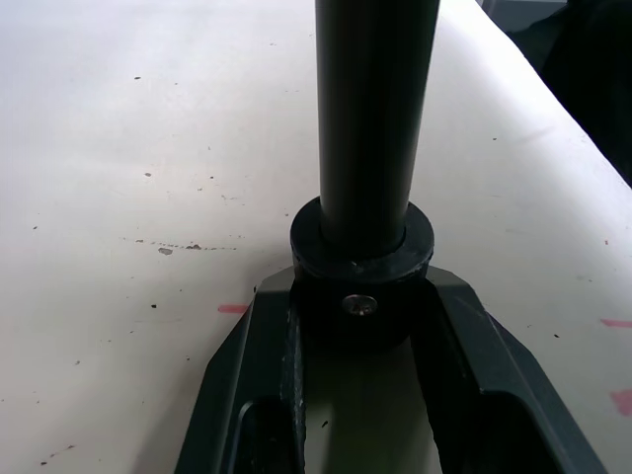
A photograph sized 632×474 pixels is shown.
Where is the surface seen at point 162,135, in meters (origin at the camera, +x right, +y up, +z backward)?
(-0.061, 0.039, -0.155)

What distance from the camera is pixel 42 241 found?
11.6 centimetres

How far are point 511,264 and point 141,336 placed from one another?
0.337ft

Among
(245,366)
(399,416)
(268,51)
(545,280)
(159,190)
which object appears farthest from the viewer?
(268,51)

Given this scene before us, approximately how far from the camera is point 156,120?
0.162 meters

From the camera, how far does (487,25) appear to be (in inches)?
10.11

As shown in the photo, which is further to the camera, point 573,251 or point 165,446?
point 573,251

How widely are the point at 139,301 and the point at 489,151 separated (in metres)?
0.135

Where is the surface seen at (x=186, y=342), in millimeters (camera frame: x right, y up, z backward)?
(-32, -27, -95)

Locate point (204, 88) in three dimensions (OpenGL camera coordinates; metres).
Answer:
(-0.052, 0.068, -0.183)

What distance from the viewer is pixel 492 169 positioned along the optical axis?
5.71 inches

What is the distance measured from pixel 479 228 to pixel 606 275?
0.121ft

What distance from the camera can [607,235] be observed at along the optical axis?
4.81 inches

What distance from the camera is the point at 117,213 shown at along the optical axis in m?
0.125

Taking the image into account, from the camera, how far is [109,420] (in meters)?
0.083

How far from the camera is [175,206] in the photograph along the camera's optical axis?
12.7 cm

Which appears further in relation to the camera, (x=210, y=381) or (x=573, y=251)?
(x=573, y=251)

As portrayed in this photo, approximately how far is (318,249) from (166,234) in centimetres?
6.5

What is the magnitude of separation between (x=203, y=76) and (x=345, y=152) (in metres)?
0.157

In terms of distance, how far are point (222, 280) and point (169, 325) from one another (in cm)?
1.8

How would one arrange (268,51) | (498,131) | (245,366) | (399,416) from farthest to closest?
(268,51) → (498,131) → (399,416) → (245,366)

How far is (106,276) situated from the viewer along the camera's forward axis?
108 mm

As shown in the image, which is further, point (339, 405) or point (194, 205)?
point (194, 205)
